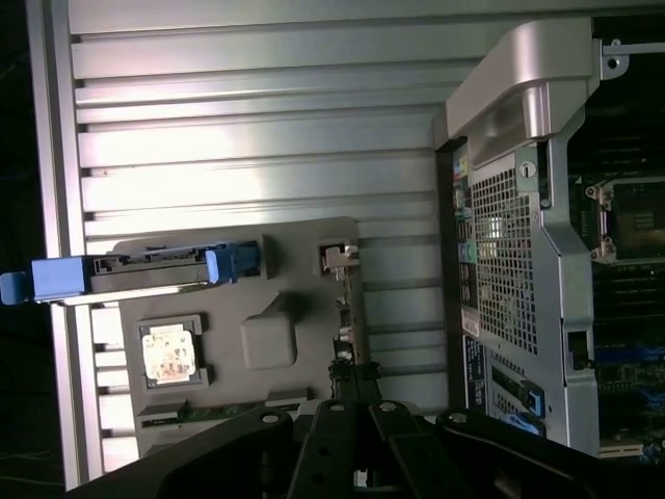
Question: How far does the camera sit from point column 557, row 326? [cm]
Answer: ~21.0 centimetres

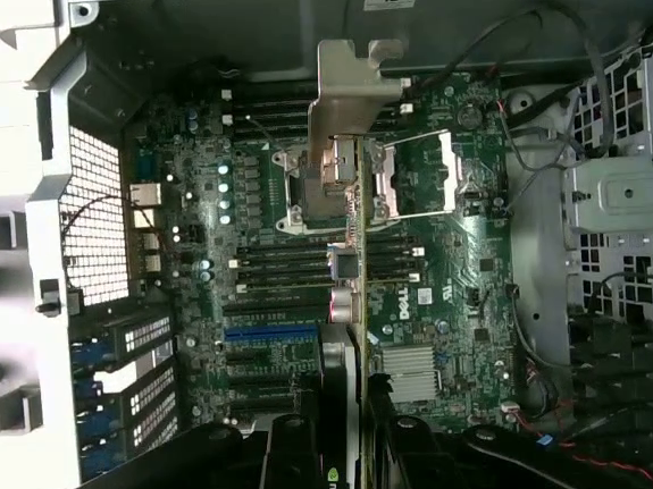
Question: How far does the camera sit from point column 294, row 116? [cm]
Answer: ~37.2 centimetres

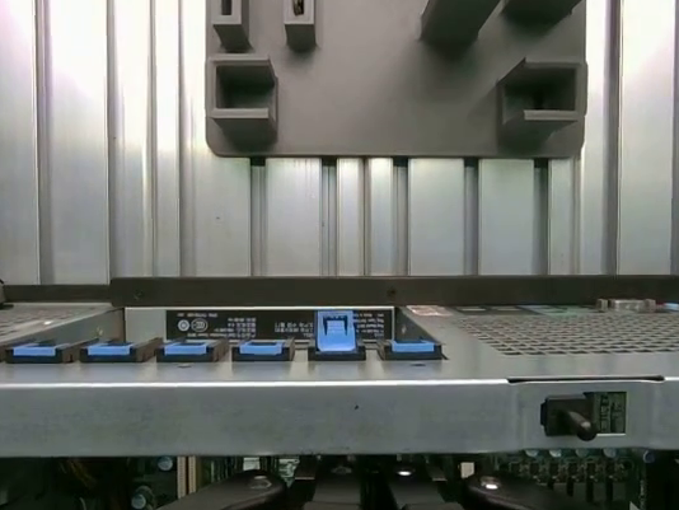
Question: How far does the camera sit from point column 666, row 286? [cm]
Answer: ~26.6 centimetres

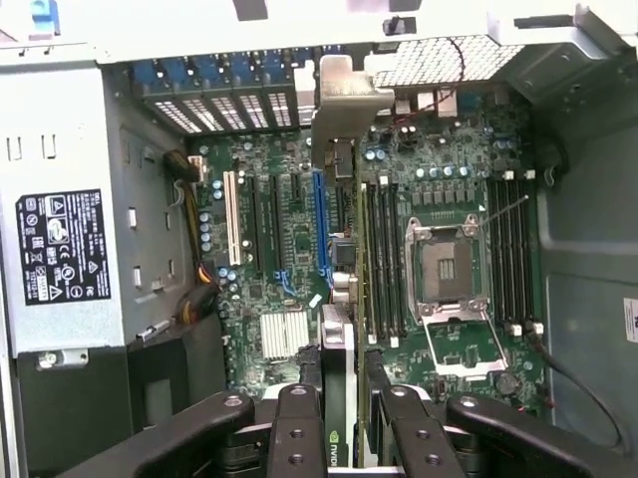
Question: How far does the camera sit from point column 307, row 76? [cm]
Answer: ~26.4 centimetres

